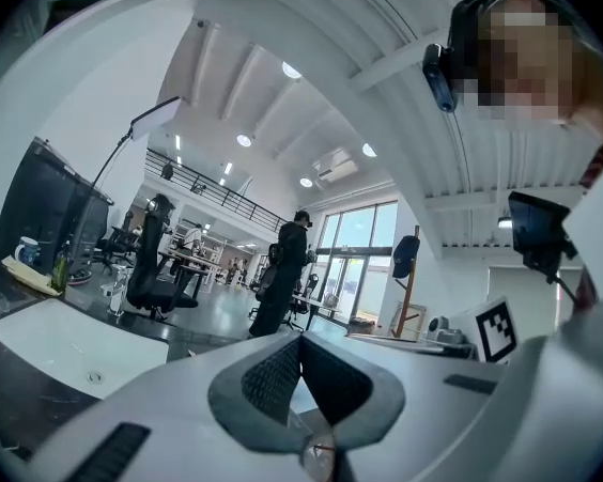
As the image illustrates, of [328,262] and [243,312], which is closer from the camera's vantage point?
[243,312]

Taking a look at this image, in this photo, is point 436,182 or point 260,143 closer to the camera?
point 436,182

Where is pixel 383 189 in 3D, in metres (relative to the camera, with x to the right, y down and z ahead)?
(2.780, -1.775, 5.076)

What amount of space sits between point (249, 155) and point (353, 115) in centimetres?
678.6

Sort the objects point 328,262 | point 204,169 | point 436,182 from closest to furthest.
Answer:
point 436,182, point 328,262, point 204,169

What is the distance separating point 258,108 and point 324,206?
15.674 feet

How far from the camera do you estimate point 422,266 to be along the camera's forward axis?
3.39 m

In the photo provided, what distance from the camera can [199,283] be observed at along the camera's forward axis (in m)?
2.48

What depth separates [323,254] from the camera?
6.74 metres

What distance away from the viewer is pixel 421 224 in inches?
92.27

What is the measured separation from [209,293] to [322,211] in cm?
572.1

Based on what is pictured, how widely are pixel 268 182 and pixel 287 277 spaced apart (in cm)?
660.7

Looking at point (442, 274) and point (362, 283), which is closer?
point (442, 274)

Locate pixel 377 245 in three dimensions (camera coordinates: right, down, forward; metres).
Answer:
(2.487, 0.122, 4.968)

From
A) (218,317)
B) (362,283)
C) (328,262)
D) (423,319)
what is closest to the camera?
(218,317)

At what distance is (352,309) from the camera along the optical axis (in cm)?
471.2

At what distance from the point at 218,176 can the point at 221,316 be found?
7.96m

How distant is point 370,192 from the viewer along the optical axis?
17.955 ft

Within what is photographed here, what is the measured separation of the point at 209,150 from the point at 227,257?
492.5cm

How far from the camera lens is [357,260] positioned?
17.673 feet

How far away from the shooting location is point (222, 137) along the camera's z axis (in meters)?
6.05

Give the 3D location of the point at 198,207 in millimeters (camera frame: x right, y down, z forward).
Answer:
(-3788, -1262, 5313)

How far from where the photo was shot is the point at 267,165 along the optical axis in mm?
7125
